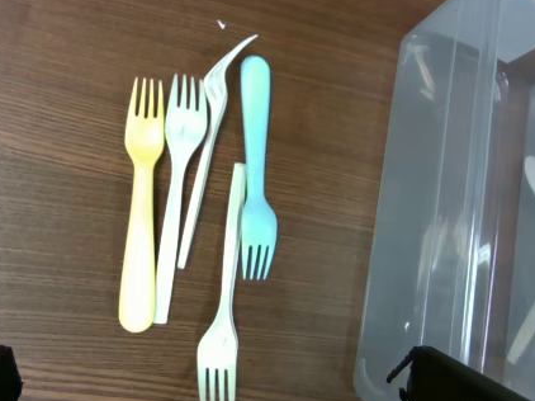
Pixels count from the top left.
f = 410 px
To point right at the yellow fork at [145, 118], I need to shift 46 mm to the left and 13 mm up.
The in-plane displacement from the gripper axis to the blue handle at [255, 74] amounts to 29 mm to the right and 37 mm up.
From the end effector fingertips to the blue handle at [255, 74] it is 241 mm.
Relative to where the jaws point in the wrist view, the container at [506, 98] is 11 mm up.
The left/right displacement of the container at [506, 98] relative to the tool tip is 256 mm to the right.
